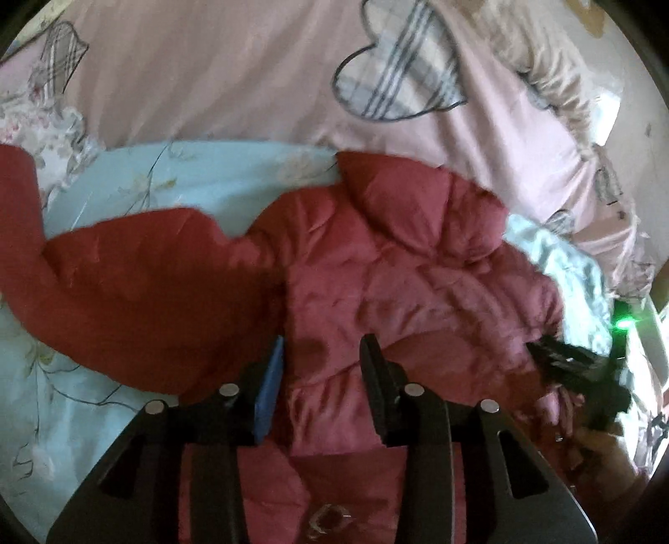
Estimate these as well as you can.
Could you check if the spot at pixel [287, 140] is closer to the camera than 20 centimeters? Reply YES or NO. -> NO
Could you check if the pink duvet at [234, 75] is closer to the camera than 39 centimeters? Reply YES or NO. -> YES
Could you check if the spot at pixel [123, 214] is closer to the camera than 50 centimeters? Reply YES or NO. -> YES
